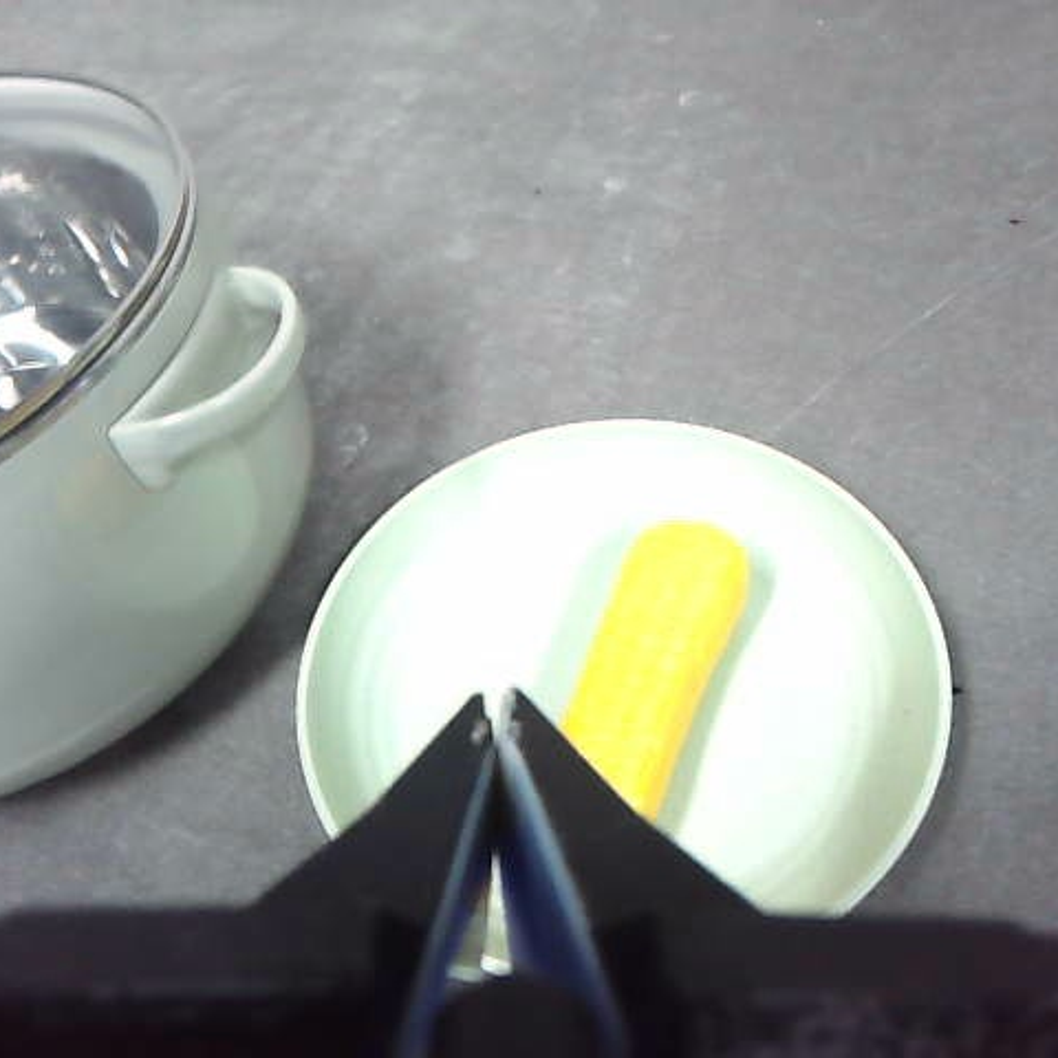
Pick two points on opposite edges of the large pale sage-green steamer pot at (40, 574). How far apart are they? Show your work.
Physical size ~ 25.2 cm
Opposite edges: (44, 76), (44, 779)
Apparent size = 779 - 76 = 703 px
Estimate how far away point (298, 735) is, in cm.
30.9
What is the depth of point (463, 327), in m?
0.461
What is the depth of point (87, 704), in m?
0.301
